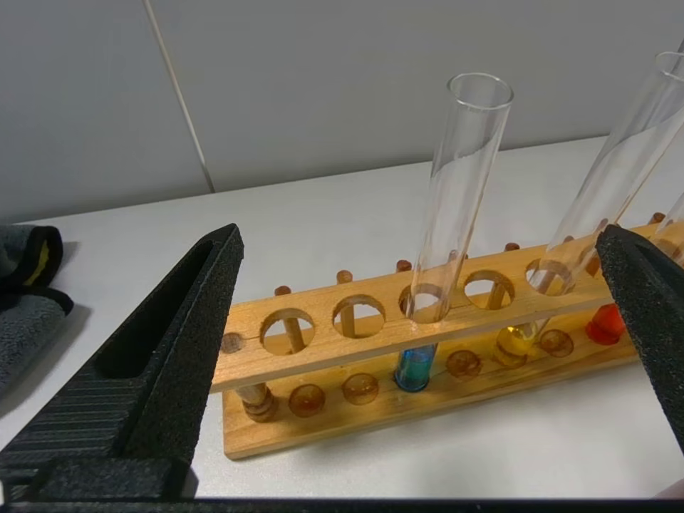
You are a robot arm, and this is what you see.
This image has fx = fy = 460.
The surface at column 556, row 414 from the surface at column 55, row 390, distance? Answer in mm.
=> 287 millimetres
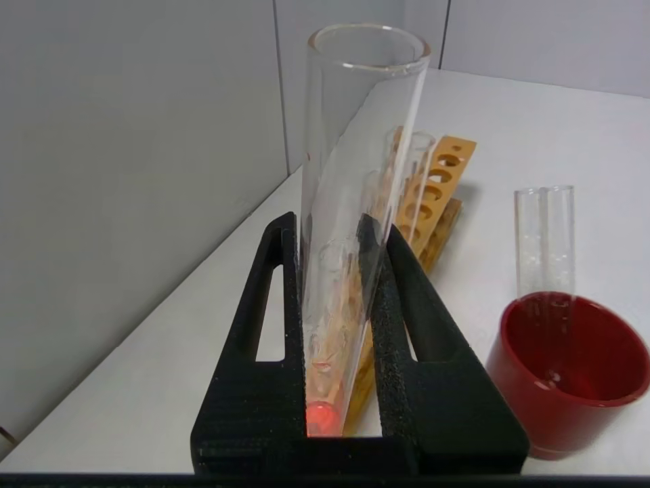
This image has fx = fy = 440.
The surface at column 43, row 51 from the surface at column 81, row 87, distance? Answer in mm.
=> 32 millimetres
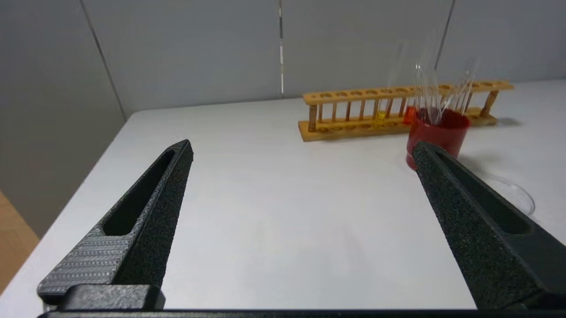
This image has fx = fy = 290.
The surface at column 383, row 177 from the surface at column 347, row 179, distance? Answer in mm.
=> 57 millimetres
